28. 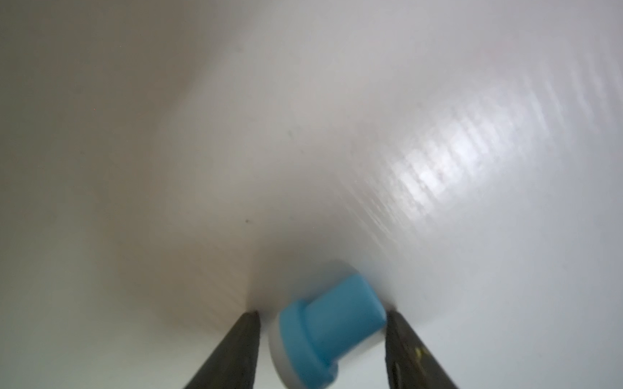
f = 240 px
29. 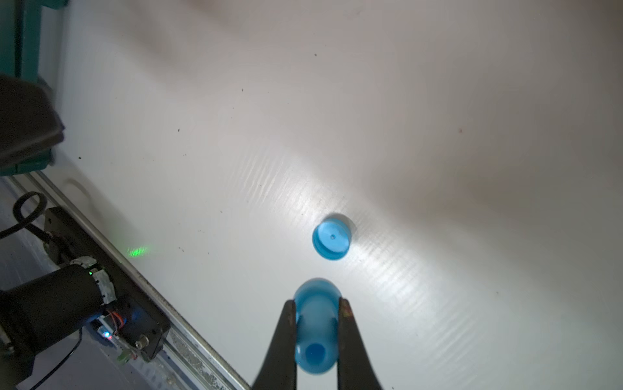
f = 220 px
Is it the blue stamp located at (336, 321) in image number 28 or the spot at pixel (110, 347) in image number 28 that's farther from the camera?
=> My answer is the spot at pixel (110, 347) in image number 28.
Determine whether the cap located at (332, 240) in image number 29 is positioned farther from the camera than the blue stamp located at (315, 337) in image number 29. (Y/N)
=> Y.
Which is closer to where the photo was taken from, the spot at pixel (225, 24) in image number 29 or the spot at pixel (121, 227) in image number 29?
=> Closer: the spot at pixel (225, 24) in image number 29
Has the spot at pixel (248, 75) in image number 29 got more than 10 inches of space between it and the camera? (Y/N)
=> N.
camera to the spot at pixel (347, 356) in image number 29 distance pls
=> Somewhere near 2.6 inches.
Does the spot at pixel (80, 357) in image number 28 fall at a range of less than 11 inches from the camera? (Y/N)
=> Y.
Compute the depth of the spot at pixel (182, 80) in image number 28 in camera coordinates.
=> It's roughly 2.7 inches from the lens.
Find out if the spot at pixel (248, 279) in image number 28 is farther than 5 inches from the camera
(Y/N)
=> N.
